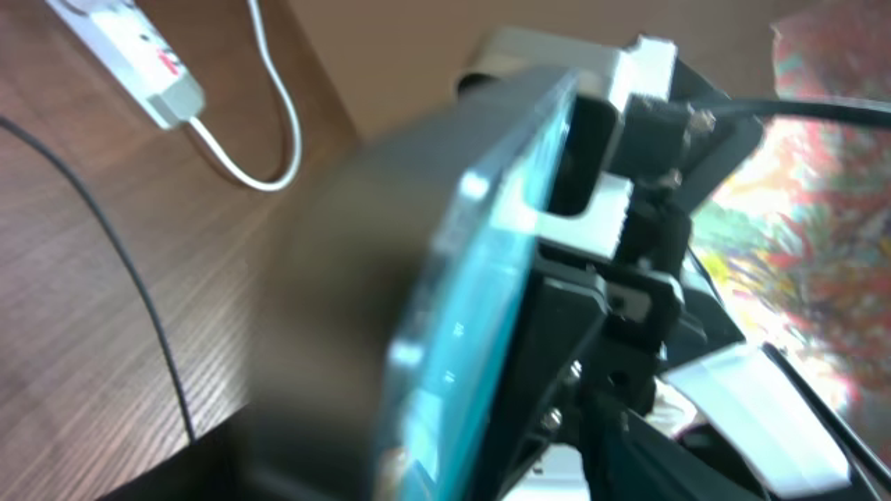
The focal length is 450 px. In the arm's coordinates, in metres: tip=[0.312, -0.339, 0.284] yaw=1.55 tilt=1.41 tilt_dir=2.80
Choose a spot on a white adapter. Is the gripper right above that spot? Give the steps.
White adapter: pixel (109, 22)
Going straight down, the gripper lands: left of the picture
Offset right in the picture ≈ -0.085 m, ignoring height (the point only appears right of the landing spot because of the viewpoint)
Offset up in the picture ≈ 0.341 m
Picture right, in the arm's axes = (cos(yaw), sin(yaw)) = (cos(1.55), sin(1.55)) = (0.021, 1.000)
Picture up, in the arm's axes = (-sin(yaw), cos(yaw)) = (-1.000, 0.021)
Move = offset right * picture right + offset up * picture up = -0.085 * (0.021, 1.000) + 0.341 * (-1.000, 0.021) = (-0.343, -0.078) m
New position = tip + move = (0.312, -0.339) + (-0.343, -0.078) = (-0.031, -0.417) m
Distance to move = sqrt((-0.343)^2 + (-0.078)^2) = 0.352 m
Lined up (within 0.02 m)? 0.352 >= 0.02, so no
